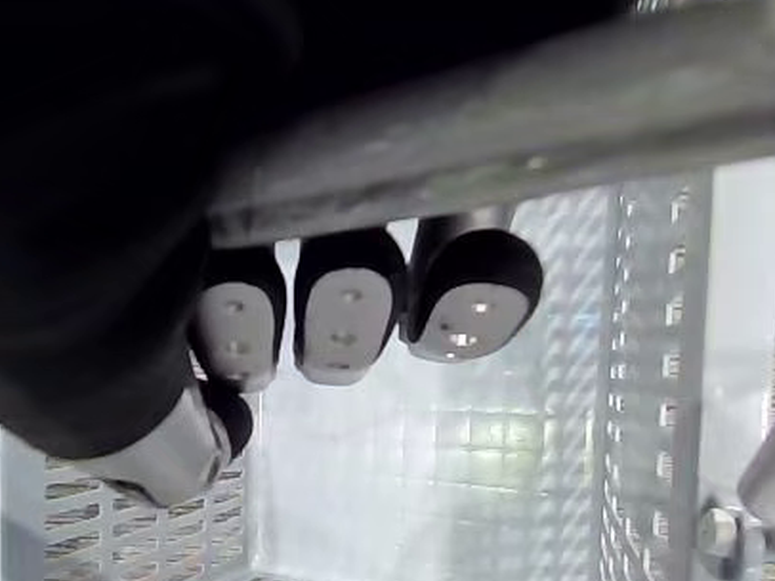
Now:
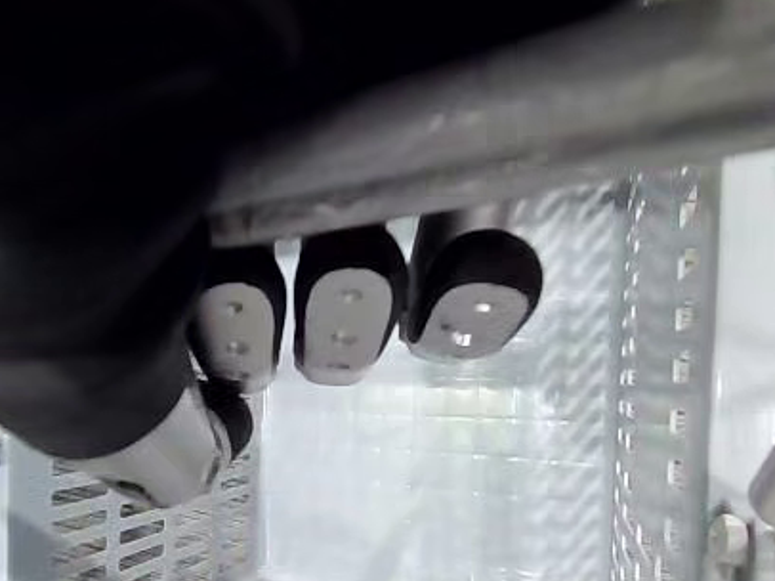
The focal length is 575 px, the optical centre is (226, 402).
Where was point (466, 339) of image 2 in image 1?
on the gripper
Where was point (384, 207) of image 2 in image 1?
on the gripper
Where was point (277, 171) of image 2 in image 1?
on the gripper
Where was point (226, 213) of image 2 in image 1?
on the gripper
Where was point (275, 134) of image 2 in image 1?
on the gripper
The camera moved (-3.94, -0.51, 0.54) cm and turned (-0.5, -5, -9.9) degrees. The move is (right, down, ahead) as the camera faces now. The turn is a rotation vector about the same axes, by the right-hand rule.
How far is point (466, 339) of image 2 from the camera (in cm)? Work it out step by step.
Match in image 1: it moves with the camera, so can't triangulate
Depth ≈ 10.0 cm
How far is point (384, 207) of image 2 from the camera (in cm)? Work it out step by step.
Match in image 1: it moves with the camera, so can't triangulate
Depth ≈ 6.0 cm
